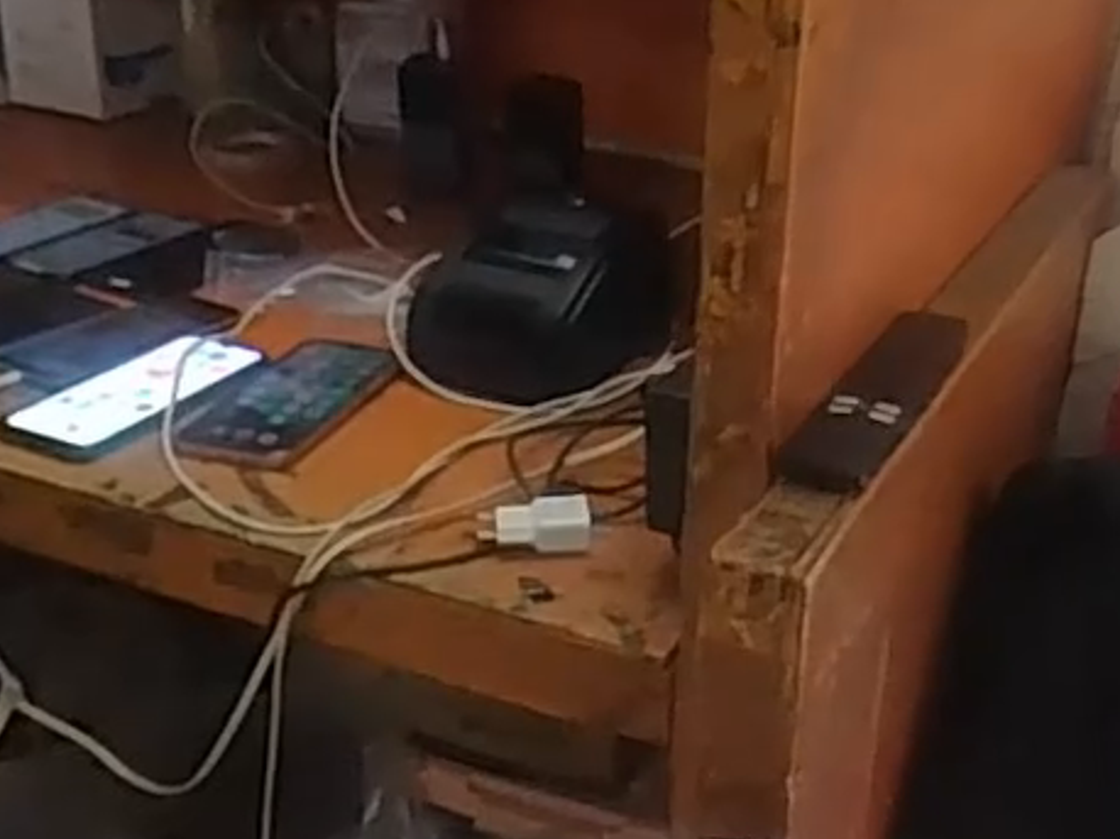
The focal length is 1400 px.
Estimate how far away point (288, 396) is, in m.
0.931
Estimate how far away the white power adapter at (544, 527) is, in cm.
79.6
